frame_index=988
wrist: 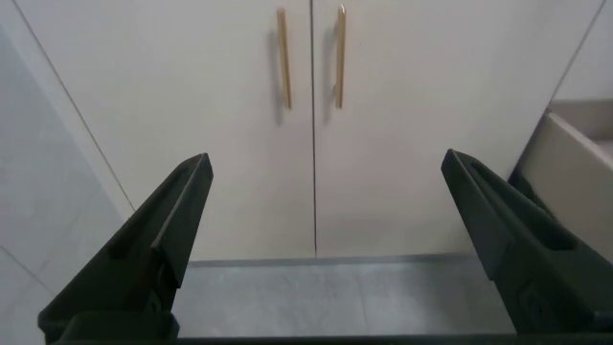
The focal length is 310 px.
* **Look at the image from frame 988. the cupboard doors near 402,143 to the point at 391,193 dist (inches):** 5
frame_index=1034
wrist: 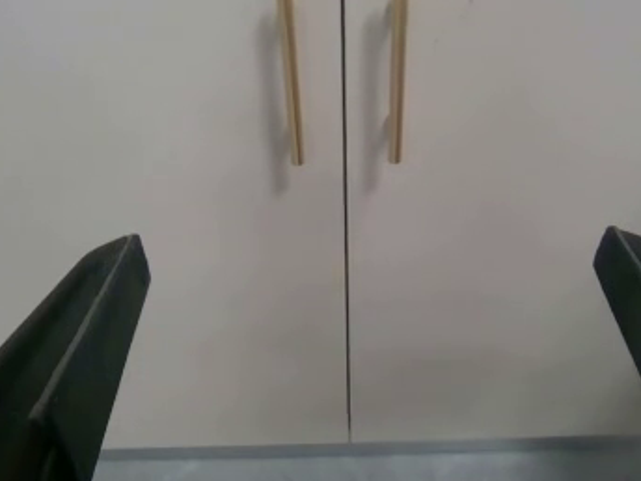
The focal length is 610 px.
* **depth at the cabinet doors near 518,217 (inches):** 22
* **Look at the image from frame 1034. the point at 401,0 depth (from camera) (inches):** 16
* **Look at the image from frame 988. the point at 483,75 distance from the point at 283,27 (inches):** 12
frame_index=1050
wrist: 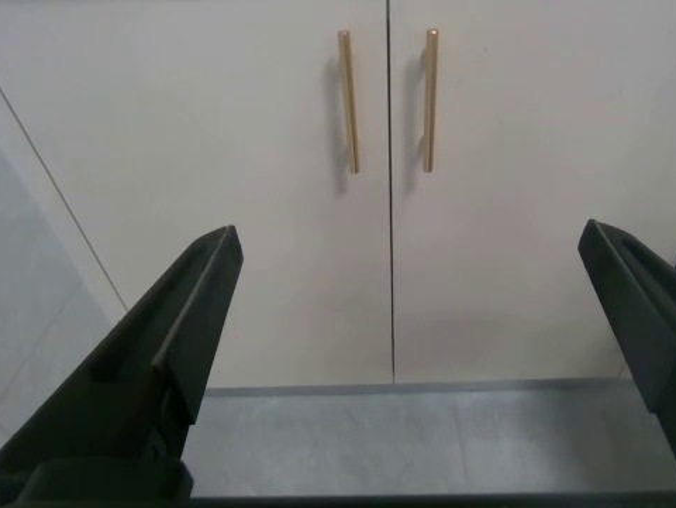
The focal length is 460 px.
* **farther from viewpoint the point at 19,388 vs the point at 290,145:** point at 19,388
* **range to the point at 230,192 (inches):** 21
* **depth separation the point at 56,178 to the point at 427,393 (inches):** 14
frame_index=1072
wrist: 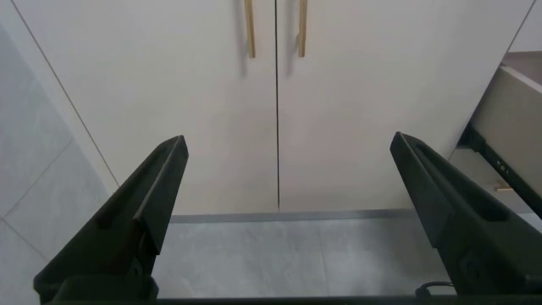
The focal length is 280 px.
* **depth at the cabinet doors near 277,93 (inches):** 20
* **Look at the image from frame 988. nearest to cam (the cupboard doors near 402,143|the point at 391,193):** cupboard doors near 402,143
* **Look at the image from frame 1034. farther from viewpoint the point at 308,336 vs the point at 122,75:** point at 308,336
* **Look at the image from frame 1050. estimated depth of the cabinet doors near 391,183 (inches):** 21
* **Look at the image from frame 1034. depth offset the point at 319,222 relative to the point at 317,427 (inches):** -8
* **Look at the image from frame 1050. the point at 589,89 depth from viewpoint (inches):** 17
